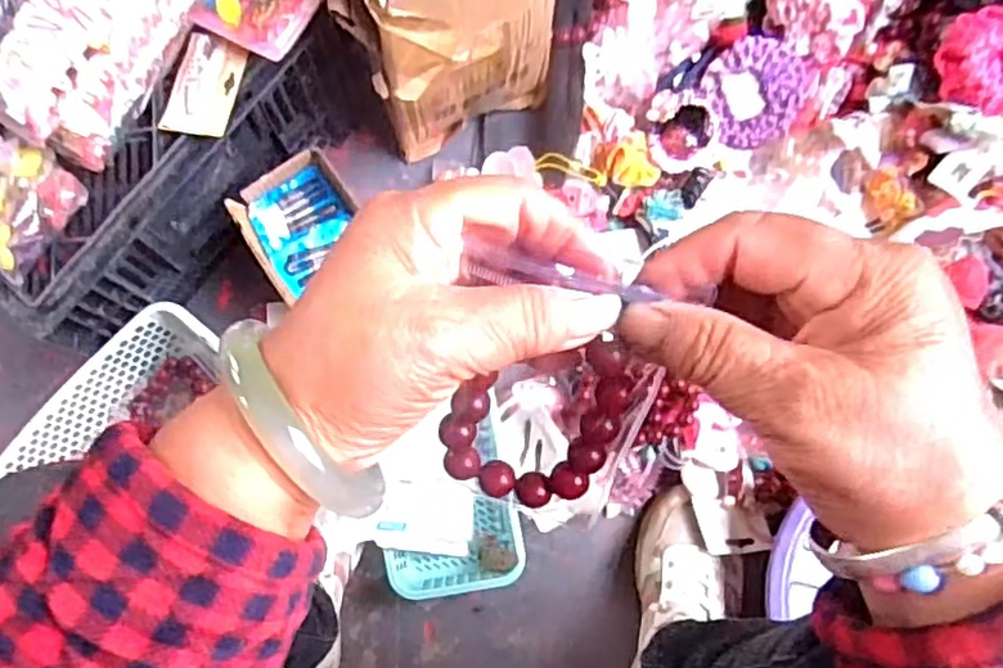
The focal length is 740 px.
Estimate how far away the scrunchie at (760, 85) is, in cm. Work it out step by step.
Edges: (755, 34), (755, 150)
True size ≈ 11.3 cm
Size in pixels = 150 - 34 = 116 px
Distance = focal length × true size / size in pixels = 740 × 11.3 / 116 = 72.1 cm
